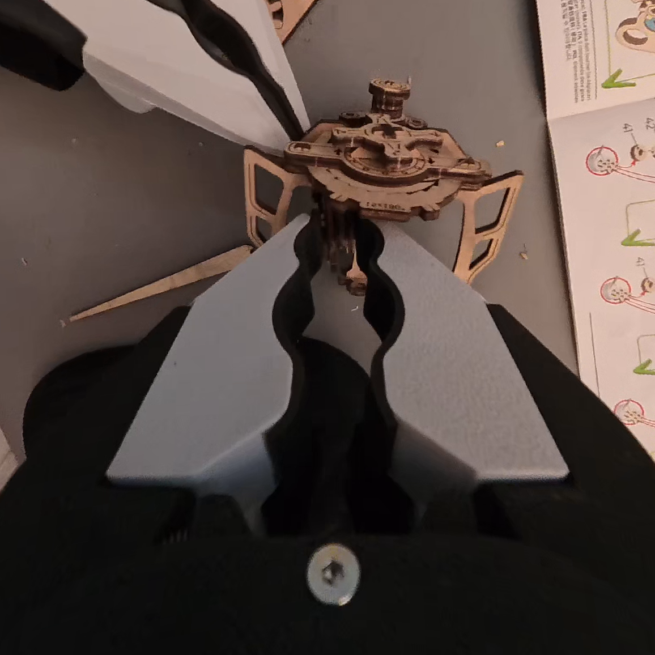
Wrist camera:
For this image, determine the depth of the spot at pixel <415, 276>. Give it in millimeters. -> 103
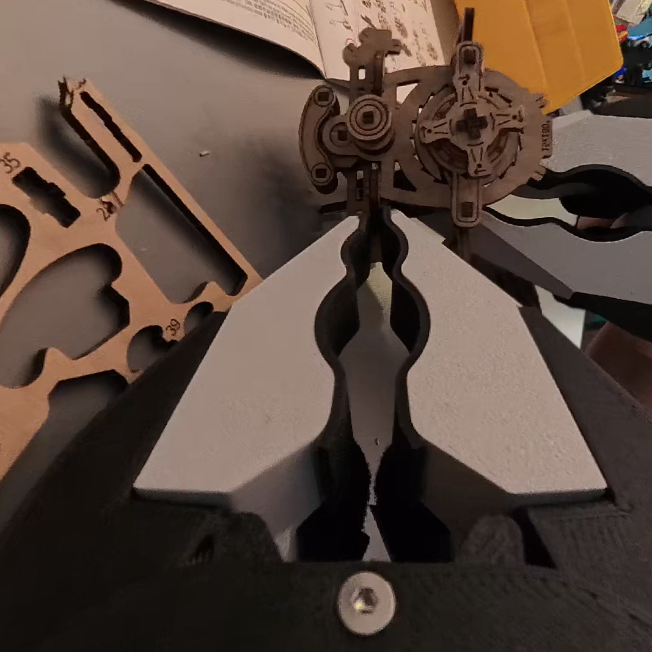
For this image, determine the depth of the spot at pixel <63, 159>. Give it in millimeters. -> 103
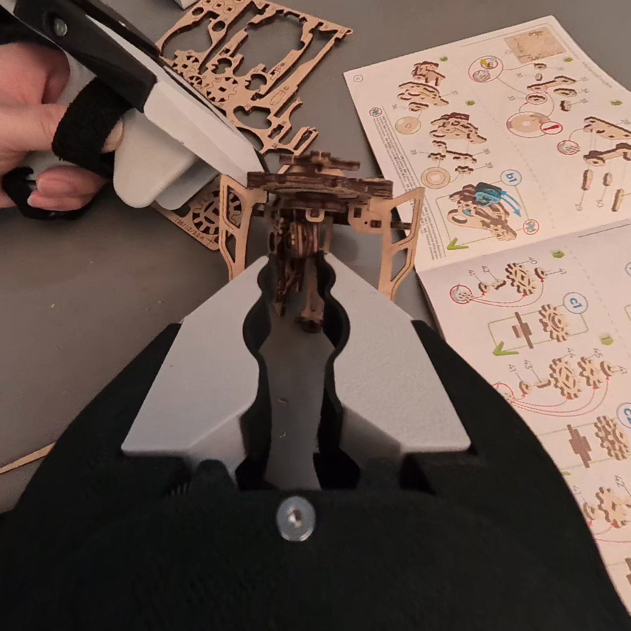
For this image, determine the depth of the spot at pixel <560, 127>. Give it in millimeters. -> 179
